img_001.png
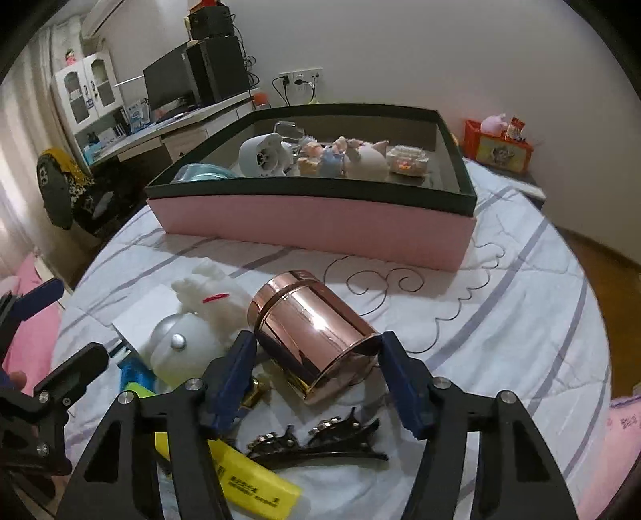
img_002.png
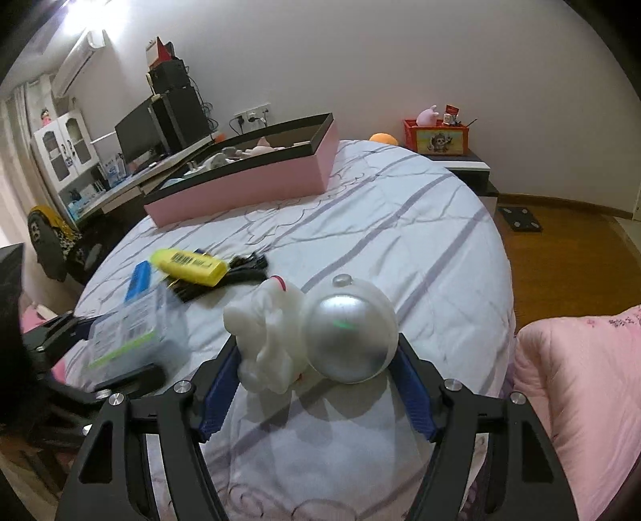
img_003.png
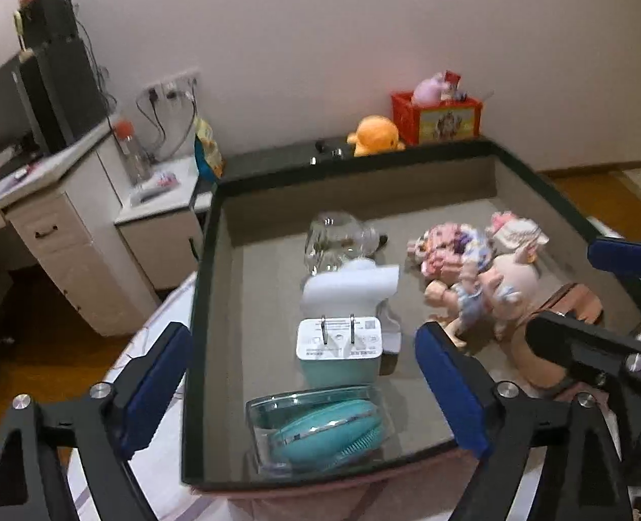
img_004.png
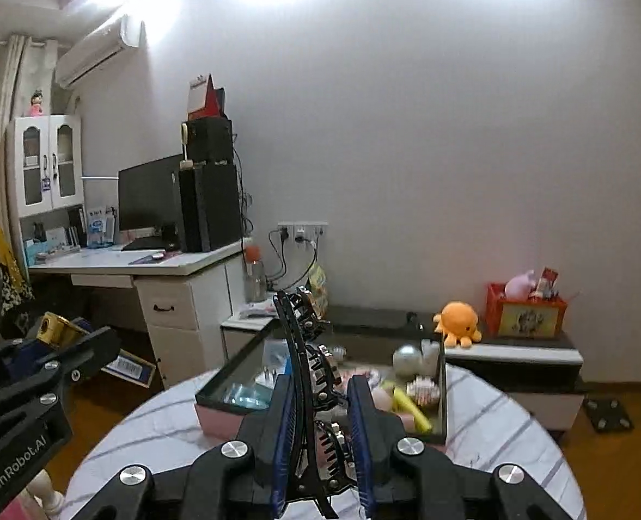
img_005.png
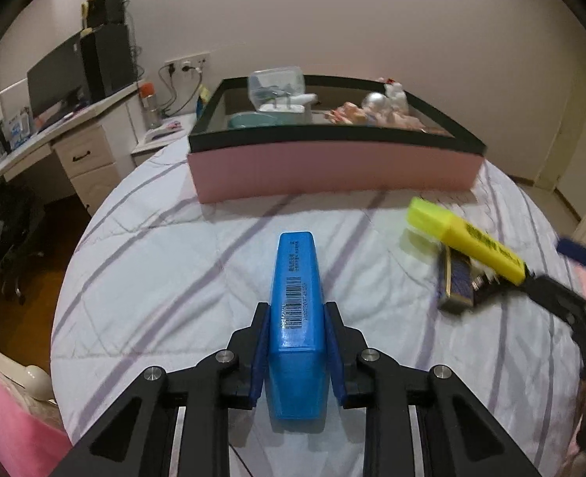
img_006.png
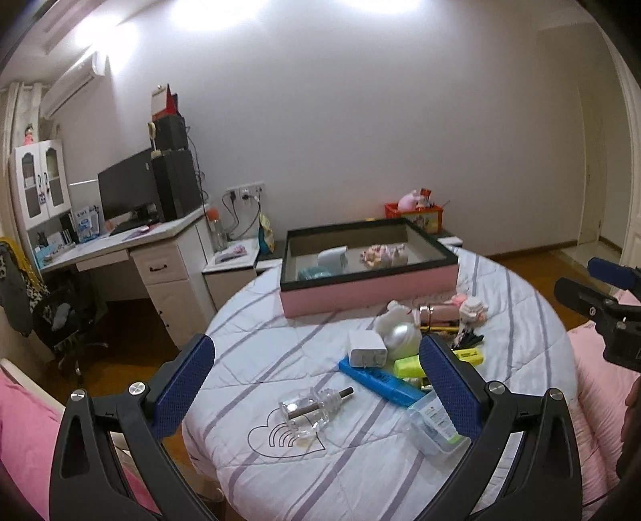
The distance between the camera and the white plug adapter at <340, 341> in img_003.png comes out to 0.14 m.
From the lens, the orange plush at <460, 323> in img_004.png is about 1.12 m away.
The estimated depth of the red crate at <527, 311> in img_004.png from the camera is 1.10 m.
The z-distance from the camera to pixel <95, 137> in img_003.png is 0.78 m.
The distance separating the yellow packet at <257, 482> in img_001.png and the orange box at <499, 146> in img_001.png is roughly 1.24 m.
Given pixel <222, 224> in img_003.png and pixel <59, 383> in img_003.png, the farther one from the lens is pixel <59, 383> in img_003.png.
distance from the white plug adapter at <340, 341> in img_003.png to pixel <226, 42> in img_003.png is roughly 1.15 m
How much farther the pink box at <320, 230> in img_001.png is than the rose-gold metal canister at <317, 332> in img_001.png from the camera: 0.07 m.
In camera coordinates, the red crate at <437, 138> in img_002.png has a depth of 0.96 m.
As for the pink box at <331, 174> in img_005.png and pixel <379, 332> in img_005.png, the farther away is the pink box at <331, 174> in img_005.png.
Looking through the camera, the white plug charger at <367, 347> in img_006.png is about 0.24 m away.
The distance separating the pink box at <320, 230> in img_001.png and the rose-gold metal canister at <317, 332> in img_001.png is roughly 0.08 m.
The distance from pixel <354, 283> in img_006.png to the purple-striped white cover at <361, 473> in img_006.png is 0.24 m.
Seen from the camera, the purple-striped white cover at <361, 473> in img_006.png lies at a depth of 0.14 m.
